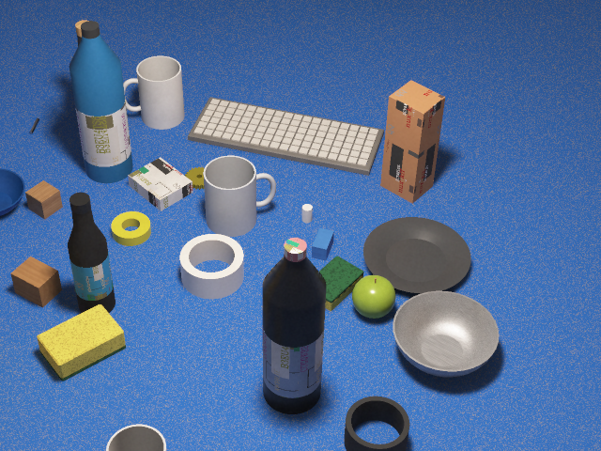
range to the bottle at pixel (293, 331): 1.4 meters
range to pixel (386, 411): 1.6 meters
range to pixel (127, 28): 2.3 meters
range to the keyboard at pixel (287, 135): 2.0 meters
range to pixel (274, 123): 2.1 meters
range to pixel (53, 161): 2.0 meters
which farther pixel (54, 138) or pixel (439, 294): pixel (54, 138)
